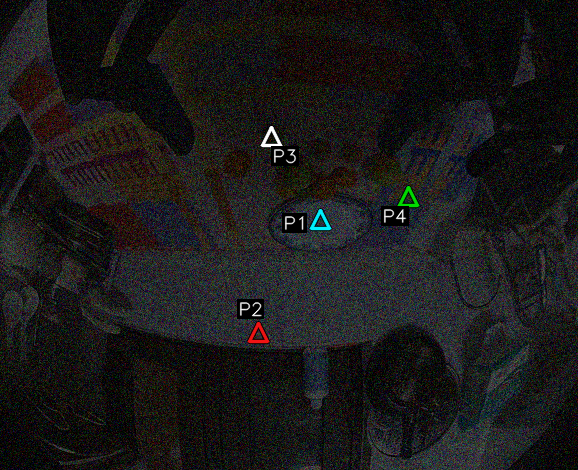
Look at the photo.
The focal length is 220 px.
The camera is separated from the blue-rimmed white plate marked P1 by 458 mm.
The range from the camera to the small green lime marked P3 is 267 mm.
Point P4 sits 391 mm from the camera.
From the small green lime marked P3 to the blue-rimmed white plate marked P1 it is 235 mm.
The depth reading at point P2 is 461 mm.
